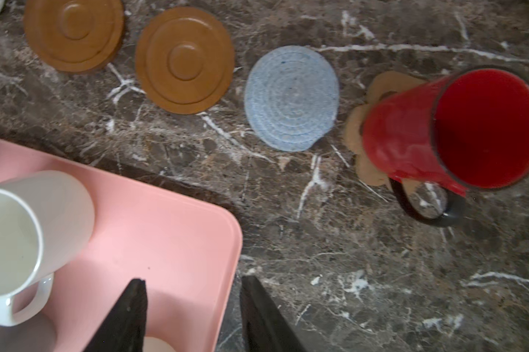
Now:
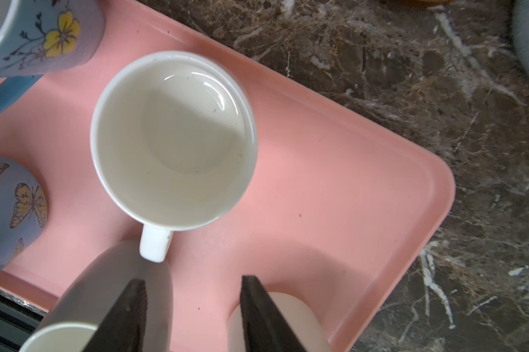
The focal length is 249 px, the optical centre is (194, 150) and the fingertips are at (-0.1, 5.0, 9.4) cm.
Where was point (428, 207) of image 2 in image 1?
[233, 244]
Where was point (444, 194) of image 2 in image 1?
[237, 234]
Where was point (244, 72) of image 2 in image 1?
[84, 174]
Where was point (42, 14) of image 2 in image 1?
out of view
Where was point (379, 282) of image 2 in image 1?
[217, 310]
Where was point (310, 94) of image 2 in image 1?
[129, 181]
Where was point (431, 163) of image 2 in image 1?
[222, 213]
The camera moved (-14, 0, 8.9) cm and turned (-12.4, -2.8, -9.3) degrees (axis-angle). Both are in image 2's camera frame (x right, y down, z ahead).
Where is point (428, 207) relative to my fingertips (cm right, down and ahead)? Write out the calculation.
Match in image 1: (233, 244)
Lens distortion: small
With the camera's turn undone = (233, 244) rotated by (12.4, 2.8, 9.3) degrees = (232, 193)
Shift in x = 232 - 428 = -196 px
Pixels from centre = 232 - 194 = 38 px
Depth = (focal length * move right - pixels from centre * move ahead) / shift = (249 * (-14) - 38 * 8.9) / (-196) = (-3486 - 338.2) / (-196) = -3824.2 / (-196) = 19.5 cm
Right of the camera ≈ 18.5 cm
Down from the camera ≈ 4.2 cm
Offset = (right, down, depth) - fingertips = (18.5, 4.2, 19.5) - (-0.1, 5.0, 9.4) = (18.6, -0.8, 10.1) cm
Between the fingers? no
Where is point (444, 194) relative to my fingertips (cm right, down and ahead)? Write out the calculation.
Match in image 1: (237, 234)
Lens distortion: small
With the camera's turn undone = (237, 234) rotated by (12.4, 2.8, 9.3) degrees = (238, 184)
Shift in x = 238 - 444 = -206 px
Pixels from centre = 238 - 194 = 44 px
Depth = (focal length * move right - pixels from centre * move ahead) / shift = (249 * (-14) - 44 * 8.9) / (-206) = (-3486 - 391.6) / (-206) = -3877.6 / (-206) = 18.8 cm
Right of the camera ≈ 19.0 cm
Down from the camera ≈ 3.1 cm
Offset = (right, down, depth) - fingertips = (19.0, 3.1, 18.8) - (-0.1, 5.0, 9.4) = (19.1, -1.9, 9.4) cm
Between the fingers? no
